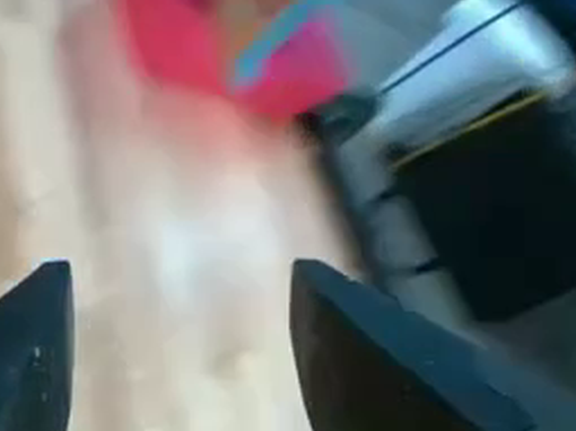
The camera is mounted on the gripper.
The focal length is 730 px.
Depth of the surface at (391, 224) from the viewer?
approx. 2611 millimeters
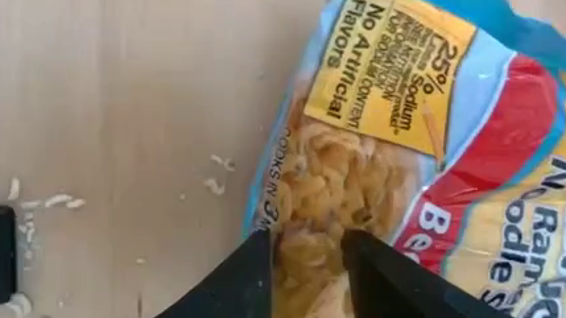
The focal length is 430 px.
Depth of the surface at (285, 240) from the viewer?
approx. 94 millimeters
